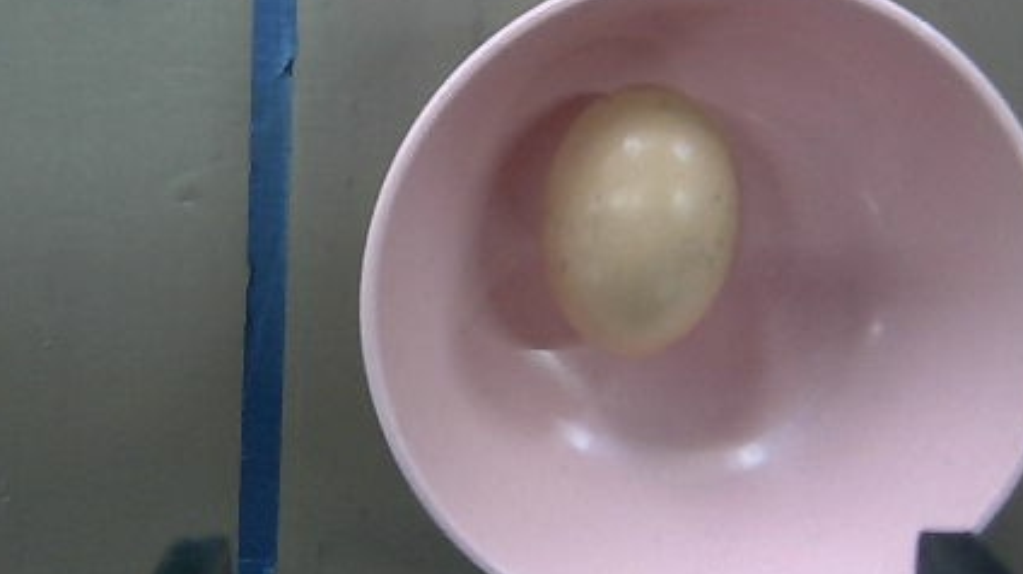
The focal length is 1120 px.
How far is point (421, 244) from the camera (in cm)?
23.5
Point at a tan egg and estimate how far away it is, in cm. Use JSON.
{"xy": [642, 218], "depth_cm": 23.2}
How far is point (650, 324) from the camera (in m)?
0.236
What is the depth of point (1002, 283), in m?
0.220
